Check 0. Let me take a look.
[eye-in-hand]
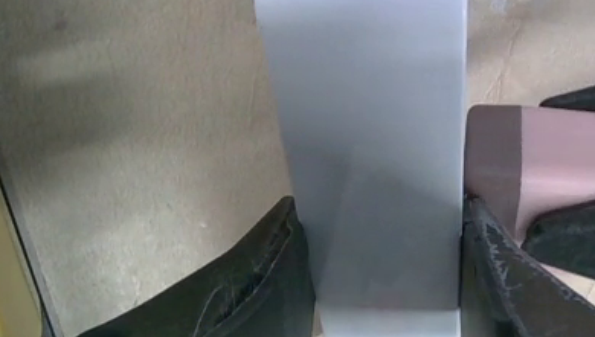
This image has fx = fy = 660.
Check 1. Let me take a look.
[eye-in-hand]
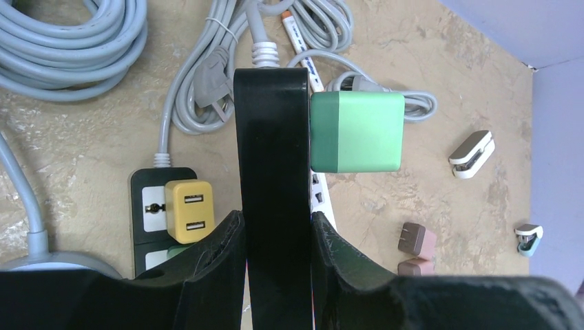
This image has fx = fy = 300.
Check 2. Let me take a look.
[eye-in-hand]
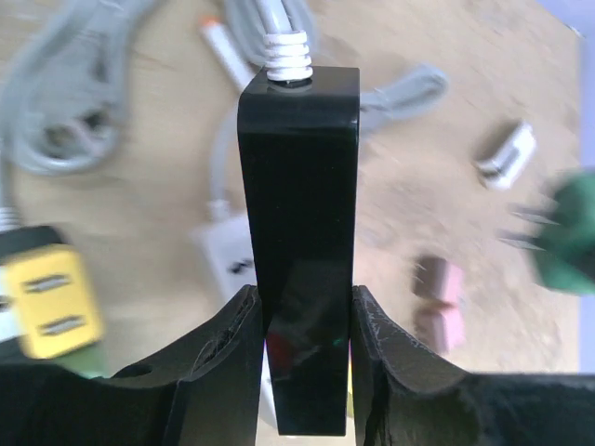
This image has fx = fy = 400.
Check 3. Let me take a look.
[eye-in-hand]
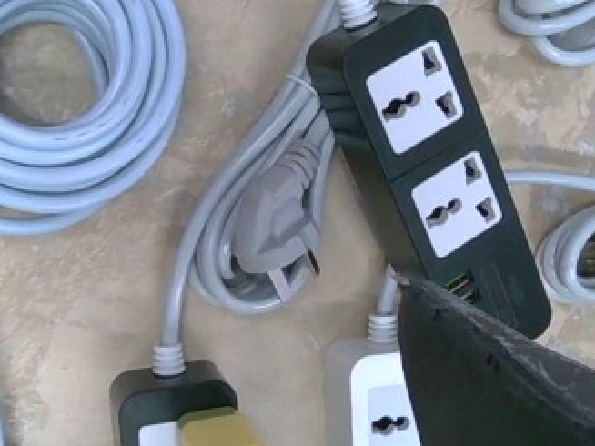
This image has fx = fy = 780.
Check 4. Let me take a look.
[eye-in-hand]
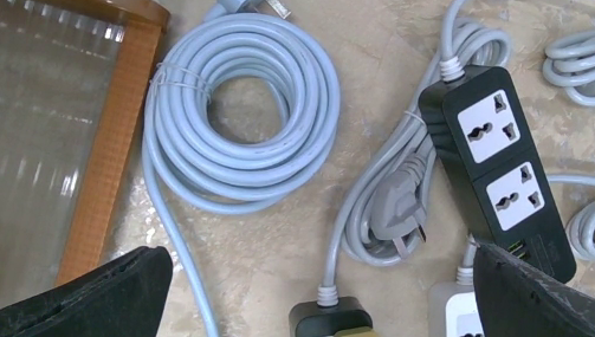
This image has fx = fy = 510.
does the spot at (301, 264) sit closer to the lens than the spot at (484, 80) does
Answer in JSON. {"answer": false}
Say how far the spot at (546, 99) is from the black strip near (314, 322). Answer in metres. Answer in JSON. {"answer_m": 0.231}
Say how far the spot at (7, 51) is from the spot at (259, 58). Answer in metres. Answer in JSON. {"answer_m": 0.148}
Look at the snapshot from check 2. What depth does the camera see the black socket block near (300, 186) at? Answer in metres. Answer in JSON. {"answer_m": 0.108}
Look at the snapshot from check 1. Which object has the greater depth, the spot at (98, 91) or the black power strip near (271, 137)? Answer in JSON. {"answer": "spot at (98, 91)"}
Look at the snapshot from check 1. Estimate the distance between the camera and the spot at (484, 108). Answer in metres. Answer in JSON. {"answer_m": 0.548}
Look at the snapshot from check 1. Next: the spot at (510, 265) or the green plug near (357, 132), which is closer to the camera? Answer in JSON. {"answer": "green plug near (357, 132)"}
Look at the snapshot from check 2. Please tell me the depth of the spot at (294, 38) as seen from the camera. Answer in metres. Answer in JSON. {"answer_m": 0.107}
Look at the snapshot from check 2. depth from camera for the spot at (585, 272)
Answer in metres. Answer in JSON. {"answer_m": 0.122}
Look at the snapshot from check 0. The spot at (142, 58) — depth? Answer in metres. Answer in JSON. {"answer_m": 0.187}
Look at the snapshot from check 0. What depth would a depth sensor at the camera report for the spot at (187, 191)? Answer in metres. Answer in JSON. {"answer_m": 0.201}
